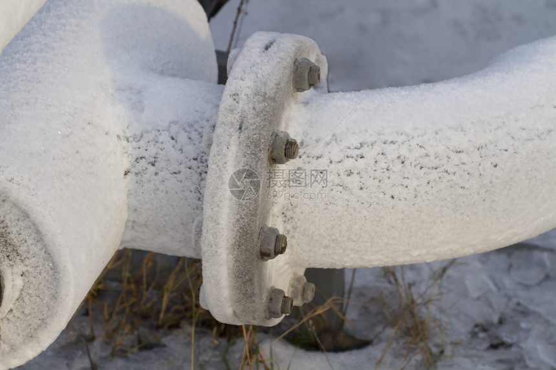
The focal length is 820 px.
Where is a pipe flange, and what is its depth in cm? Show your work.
Location: (247, 174)
Endpoints: (229, 321), (271, 35)
Size in the image = √((271 - 229)² + (321 - 35)²) = 289 px
True size ≈ 27.2 cm
Distance from the camera = focal length × true size / size in the image = 820 × 27.2 / 289 = 77.2 cm
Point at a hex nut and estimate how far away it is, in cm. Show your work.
Location: (305, 74)
Endpoints: (305, 90), (306, 58)
Size in the image = √((306 - 305)² + (90 - 58)²) = 32 px
True size ≈ 3.2 cm
Distance from the camera = focal length × true size / size in the image = 820 × 3.2 / 32 = 82.0 cm
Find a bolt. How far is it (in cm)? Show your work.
Location: (271, 243)
Endpoints: (269, 259), (273, 227)
Size in the image = √((273 - 269)² + (259 - 227)²) = 32 px
True size ≈ 3.0 cm
Distance from the camera = focal length × true size / size in the image = 820 × 3.0 / 32 = 76.9 cm
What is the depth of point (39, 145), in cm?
76.2
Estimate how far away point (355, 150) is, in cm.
80.5
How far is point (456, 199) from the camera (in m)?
0.796
